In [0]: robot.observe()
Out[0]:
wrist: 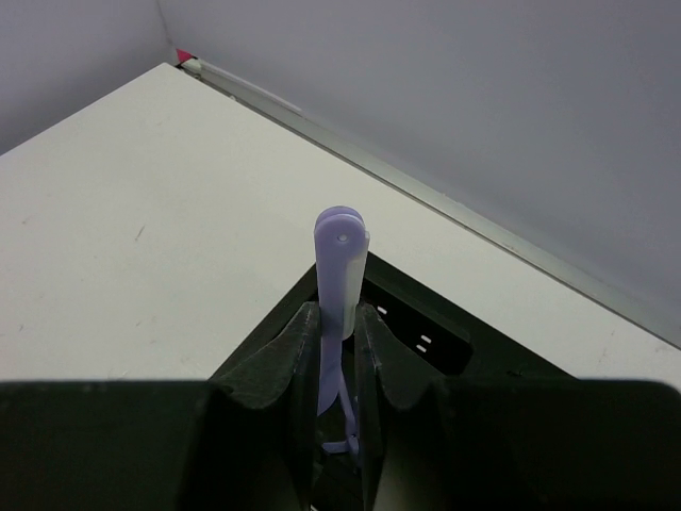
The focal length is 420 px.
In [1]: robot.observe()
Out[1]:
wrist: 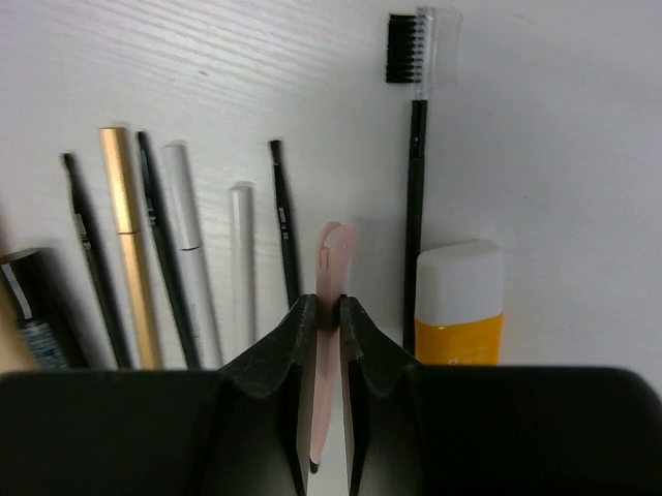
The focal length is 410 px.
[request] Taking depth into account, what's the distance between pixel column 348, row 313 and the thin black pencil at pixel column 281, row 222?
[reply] 5.5 centimeters
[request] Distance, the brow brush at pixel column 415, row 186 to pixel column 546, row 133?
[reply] 5.3 centimeters
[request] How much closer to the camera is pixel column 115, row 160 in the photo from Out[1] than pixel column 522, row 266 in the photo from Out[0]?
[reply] 22.2 centimeters
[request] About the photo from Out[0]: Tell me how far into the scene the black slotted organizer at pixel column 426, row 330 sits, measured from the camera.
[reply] 20.3 centimeters
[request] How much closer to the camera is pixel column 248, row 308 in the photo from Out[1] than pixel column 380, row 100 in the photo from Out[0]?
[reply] 23.2 centimeters
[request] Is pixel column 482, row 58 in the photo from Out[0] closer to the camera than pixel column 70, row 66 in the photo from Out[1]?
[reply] nope
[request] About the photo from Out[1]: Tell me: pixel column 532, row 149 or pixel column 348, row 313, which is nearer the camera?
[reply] pixel column 348, row 313
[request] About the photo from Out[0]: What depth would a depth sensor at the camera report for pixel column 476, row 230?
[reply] 40.8 centimeters
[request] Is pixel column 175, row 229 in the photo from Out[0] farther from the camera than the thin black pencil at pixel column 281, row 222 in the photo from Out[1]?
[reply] yep
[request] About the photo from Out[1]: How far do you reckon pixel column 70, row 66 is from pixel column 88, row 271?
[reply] 7.9 centimeters
